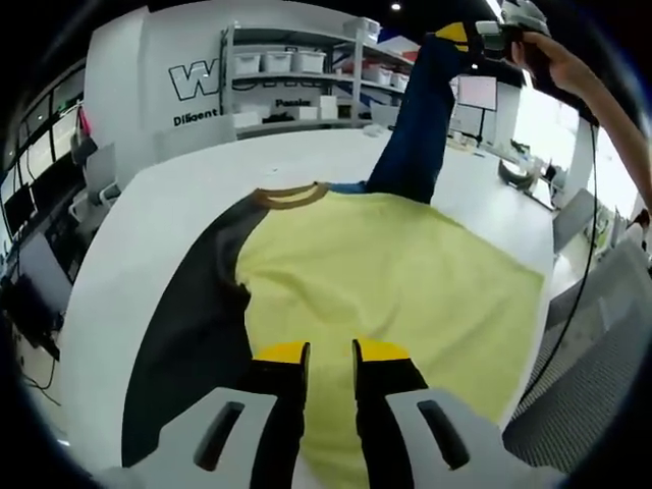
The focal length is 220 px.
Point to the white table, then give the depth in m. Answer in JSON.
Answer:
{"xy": [173, 204], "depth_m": 0.359}

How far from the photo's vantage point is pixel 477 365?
0.136 metres

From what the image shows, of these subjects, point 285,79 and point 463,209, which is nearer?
point 463,209

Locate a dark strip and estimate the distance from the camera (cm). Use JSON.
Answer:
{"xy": [188, 336], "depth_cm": 15.1}

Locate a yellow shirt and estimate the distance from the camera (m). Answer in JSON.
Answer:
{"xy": [387, 295], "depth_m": 0.201}

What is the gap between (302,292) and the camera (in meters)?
0.195

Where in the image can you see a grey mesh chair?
(601, 377)

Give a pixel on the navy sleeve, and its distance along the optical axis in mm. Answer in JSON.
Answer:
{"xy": [418, 122], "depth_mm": 299}

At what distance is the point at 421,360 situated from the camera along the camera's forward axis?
14.8 centimetres

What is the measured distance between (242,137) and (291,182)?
7.201 feet

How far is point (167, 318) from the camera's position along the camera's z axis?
161 mm

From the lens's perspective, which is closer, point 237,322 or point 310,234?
point 237,322

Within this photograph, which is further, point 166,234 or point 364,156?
point 364,156

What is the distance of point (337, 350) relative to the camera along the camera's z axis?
152mm

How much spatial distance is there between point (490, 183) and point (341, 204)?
58.8 centimetres

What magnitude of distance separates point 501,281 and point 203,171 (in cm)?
70.9

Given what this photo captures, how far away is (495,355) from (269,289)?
0.233 meters

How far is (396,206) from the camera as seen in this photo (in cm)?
34.9

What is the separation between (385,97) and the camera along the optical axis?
315.4 cm

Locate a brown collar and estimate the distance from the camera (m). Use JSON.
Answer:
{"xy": [290, 195], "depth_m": 0.364}

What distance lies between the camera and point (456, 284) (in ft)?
0.703

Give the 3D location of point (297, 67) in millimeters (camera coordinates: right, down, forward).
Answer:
(-335, -1801, 1650)

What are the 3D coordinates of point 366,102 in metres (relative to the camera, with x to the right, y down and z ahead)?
(0.595, -2.370, 3.032)
